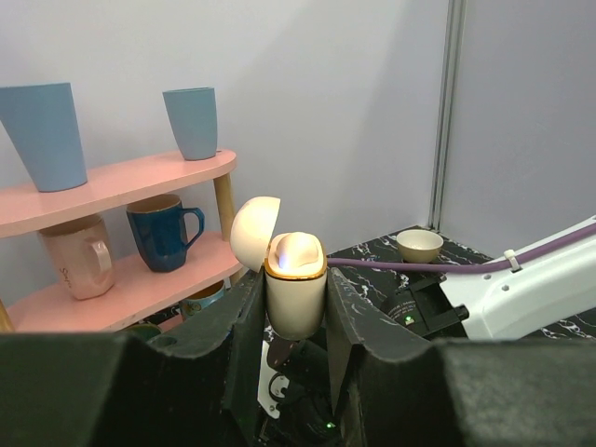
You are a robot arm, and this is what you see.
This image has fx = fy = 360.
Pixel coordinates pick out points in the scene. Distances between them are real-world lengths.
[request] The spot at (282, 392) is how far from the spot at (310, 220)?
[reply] roughly 59.9 cm
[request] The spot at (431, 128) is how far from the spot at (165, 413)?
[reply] roughly 111.9 cm
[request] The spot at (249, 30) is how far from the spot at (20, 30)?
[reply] roughly 37.2 cm
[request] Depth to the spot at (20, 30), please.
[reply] roughly 54.4 cm
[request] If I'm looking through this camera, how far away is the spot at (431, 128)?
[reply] roughly 104.3 cm
